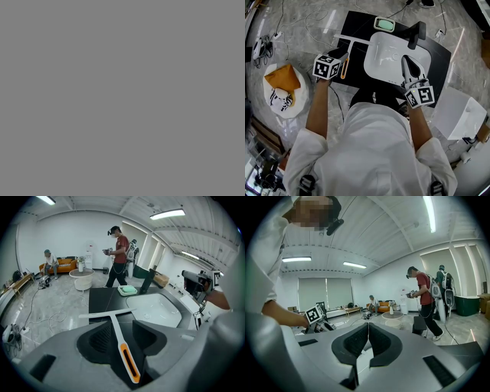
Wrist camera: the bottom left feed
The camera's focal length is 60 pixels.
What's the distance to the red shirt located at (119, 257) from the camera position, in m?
1.053 meters.
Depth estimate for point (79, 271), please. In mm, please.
1196 millimeters.
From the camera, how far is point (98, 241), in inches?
73.2 inches.
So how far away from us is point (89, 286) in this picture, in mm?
1394 millimeters.
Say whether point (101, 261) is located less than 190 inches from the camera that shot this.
Yes.
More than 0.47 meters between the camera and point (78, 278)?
Yes.
